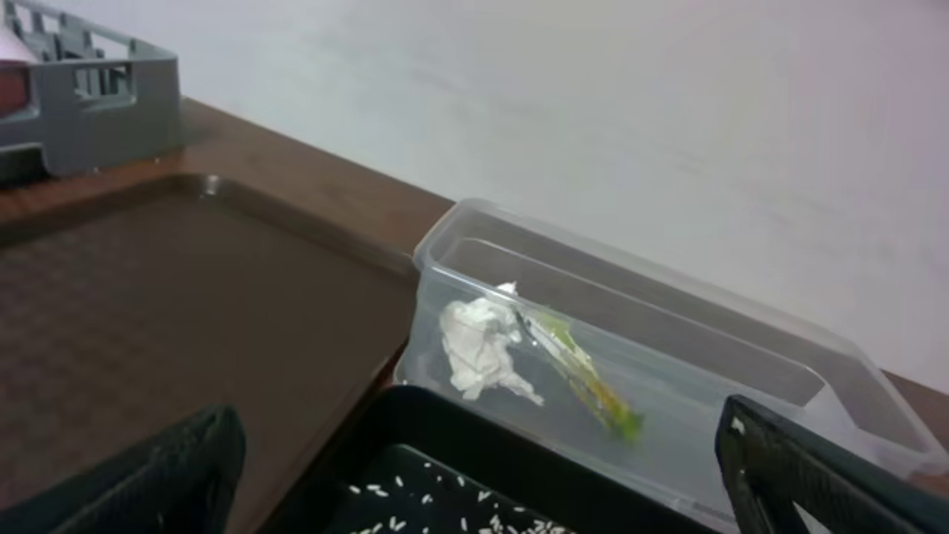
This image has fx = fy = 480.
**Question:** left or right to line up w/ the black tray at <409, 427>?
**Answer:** From what I can see, left.

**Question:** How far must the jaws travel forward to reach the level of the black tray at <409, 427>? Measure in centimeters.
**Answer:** Around 14.9 cm forward.

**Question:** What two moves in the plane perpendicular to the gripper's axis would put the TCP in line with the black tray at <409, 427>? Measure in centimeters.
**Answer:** Move the gripper 3.7 cm left and 13.7 cm down.

